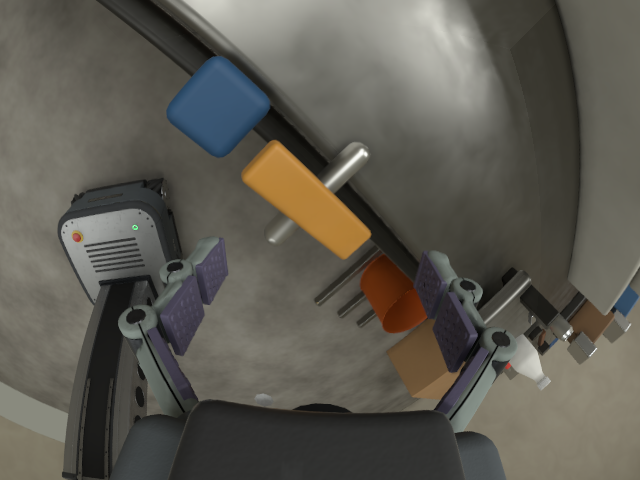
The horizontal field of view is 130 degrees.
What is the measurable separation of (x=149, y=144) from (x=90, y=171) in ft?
0.908

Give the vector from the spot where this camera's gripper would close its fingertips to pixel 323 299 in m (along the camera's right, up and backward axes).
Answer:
(0.018, -0.310, -1.368)

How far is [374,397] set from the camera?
9.508ft

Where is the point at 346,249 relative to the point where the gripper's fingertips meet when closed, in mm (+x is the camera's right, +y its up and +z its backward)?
(14, 7, -22)

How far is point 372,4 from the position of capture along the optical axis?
0.456ft

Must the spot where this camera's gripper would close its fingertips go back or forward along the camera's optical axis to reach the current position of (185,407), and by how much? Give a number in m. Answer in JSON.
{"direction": "back", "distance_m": 0.077}

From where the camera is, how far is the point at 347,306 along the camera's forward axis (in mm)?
1647

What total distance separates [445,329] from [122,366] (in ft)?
2.628

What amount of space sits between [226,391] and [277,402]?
561mm

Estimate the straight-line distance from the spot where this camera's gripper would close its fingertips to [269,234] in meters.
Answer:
0.072

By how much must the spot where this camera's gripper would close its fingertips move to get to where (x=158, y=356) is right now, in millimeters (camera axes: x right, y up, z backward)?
(-49, -22, 70)

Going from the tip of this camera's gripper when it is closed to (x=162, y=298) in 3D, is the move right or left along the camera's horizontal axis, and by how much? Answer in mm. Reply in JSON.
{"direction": "left", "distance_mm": 60}

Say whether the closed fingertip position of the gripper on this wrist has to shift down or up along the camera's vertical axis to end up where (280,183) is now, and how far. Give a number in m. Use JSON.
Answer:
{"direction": "up", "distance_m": 0.039}

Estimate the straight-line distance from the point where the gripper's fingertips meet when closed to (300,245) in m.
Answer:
1.180

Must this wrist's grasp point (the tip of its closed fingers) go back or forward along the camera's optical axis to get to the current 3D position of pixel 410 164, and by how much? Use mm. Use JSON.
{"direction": "forward", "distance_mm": 82}

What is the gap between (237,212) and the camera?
3.669ft

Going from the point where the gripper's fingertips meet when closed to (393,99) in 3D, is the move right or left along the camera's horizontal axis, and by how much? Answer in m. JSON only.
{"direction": "right", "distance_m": 0.053}

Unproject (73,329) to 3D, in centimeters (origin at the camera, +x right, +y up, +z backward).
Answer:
(-143.2, -52.0, -113.3)

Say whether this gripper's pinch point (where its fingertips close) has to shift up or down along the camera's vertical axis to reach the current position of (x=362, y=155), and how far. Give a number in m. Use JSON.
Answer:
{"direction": "up", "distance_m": 0.070}

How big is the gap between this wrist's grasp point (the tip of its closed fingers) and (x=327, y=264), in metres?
1.304
